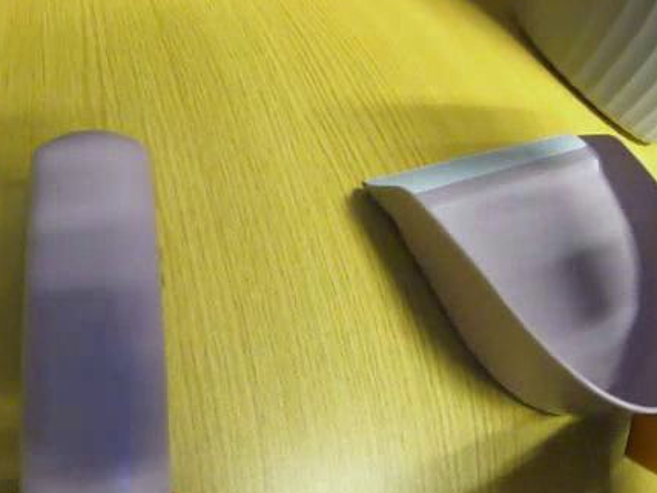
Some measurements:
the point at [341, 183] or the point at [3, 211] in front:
the point at [3, 211]
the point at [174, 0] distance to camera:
10 inches
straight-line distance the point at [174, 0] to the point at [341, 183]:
6 inches
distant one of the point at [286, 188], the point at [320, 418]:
the point at [286, 188]
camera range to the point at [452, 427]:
7 inches
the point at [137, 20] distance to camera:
9 inches
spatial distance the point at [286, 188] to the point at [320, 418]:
4 inches
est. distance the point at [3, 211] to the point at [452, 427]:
8 inches
